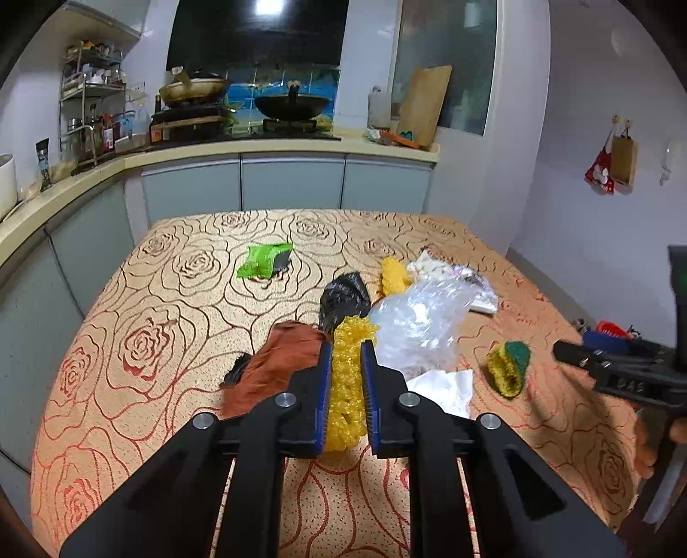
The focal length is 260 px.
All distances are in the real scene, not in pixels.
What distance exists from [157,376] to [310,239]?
292 millimetres

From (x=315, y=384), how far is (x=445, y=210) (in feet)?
3.338

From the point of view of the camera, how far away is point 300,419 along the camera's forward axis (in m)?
0.070

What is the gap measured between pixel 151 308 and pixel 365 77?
149.4 cm

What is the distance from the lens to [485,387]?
0.205m

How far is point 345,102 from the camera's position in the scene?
1.186 m

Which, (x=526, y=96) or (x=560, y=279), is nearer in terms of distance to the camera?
(x=526, y=96)

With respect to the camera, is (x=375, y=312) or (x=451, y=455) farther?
(x=375, y=312)

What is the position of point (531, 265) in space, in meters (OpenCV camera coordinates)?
(1.628, -0.171, 1.865)

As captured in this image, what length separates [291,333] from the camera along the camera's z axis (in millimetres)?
178

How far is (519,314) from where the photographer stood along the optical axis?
30.1 cm

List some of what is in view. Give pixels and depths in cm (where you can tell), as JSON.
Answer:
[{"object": "kitchen counter", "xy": [257, 148], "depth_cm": 74.8}, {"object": "black bag", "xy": [343, 301], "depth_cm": 23.2}, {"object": "rose-patterned table", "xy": [129, 301], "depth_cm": 23.9}, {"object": "brown rag", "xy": [275, 365], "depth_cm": 15.2}, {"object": "green wrapper", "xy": [263, 259], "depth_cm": 30.0}, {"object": "yellow foam net sleeve", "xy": [347, 381]}]

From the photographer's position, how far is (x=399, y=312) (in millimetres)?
181

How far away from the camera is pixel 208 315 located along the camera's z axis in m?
0.244

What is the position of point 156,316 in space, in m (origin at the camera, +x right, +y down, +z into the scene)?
(-0.198, 0.033, 0.229)

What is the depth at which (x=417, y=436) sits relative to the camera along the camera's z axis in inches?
2.38

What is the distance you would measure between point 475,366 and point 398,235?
283mm

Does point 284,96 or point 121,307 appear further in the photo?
point 284,96
